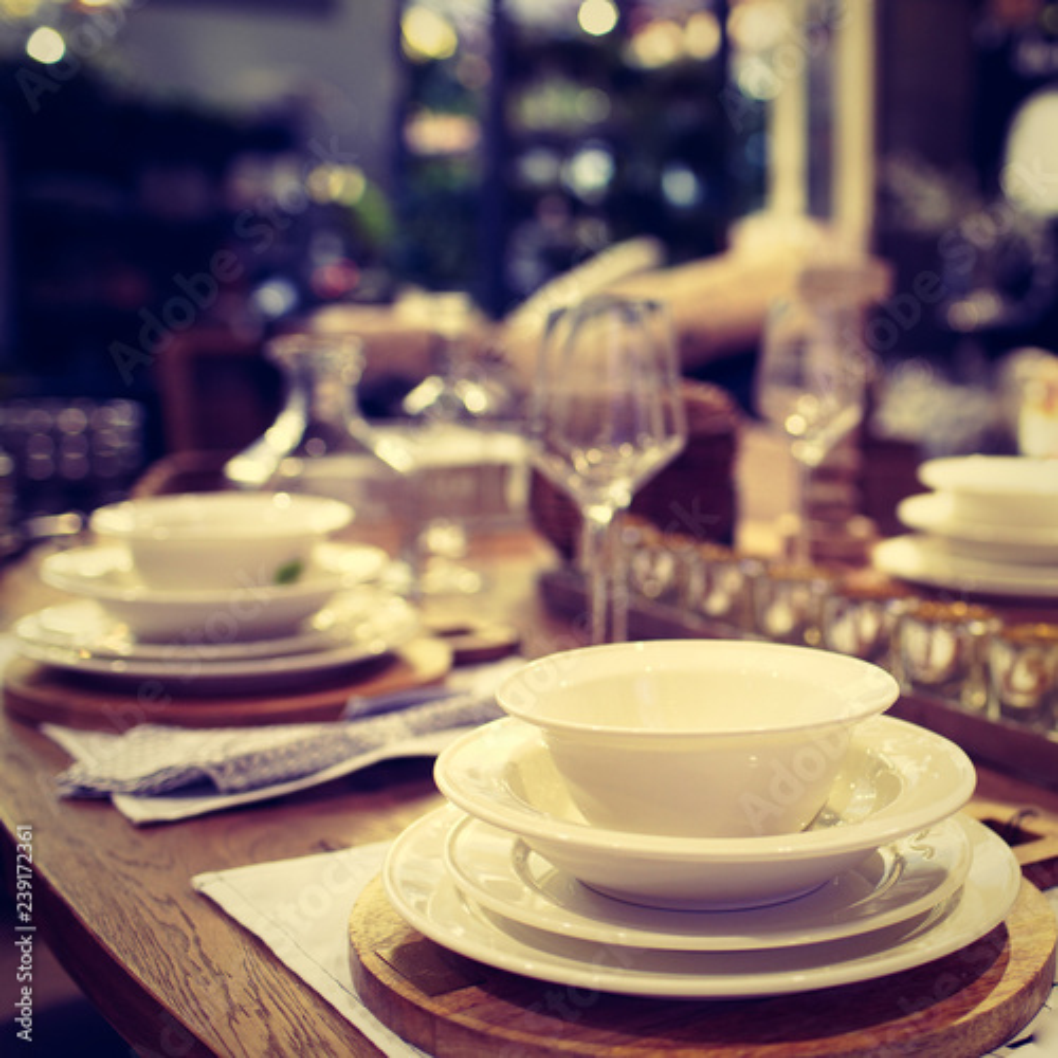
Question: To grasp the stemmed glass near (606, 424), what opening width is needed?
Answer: 0.104 meters.

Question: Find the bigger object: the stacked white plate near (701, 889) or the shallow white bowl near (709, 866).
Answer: The stacked white plate.

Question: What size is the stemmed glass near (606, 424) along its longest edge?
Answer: 0.228 meters.

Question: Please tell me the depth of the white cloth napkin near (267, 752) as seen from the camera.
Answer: 1.174 meters.

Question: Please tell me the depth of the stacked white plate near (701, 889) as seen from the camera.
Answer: 0.803 meters.

